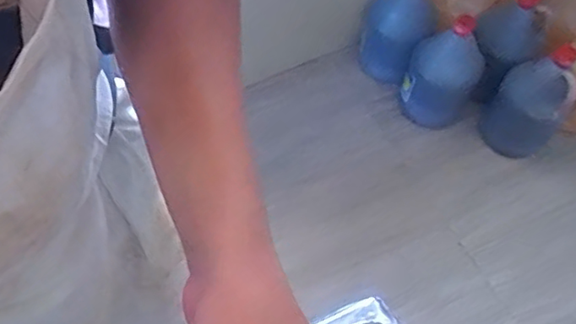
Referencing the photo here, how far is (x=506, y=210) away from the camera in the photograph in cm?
144.4

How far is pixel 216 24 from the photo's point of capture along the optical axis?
0.32 meters

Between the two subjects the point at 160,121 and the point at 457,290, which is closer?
the point at 160,121

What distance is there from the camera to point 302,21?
1657 millimetres

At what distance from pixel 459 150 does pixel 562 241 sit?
322 millimetres

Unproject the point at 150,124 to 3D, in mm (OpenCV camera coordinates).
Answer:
(-77, -21, 321)

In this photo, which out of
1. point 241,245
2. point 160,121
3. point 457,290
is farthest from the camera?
point 457,290

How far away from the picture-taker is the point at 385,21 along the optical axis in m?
1.49

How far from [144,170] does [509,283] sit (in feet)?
3.54

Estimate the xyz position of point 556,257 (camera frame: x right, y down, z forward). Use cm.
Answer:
(61.0, 22.3, 139.3)

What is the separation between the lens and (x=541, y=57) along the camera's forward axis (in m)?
1.40

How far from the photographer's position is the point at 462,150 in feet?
5.06

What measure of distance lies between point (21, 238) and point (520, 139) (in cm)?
135.4

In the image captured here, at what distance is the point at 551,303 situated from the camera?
1.33 metres

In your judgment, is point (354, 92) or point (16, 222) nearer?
point (16, 222)

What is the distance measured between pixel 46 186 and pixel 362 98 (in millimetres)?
1339

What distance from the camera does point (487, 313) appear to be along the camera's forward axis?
132.7 cm

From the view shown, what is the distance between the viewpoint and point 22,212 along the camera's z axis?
0.29 meters

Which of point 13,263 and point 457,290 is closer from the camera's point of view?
point 13,263

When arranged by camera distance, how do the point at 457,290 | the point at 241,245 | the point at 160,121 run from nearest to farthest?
the point at 241,245, the point at 160,121, the point at 457,290

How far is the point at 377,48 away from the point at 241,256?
51.55 inches

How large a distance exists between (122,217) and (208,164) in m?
0.22

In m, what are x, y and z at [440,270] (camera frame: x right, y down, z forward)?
(0.354, 0.258, 1.400)
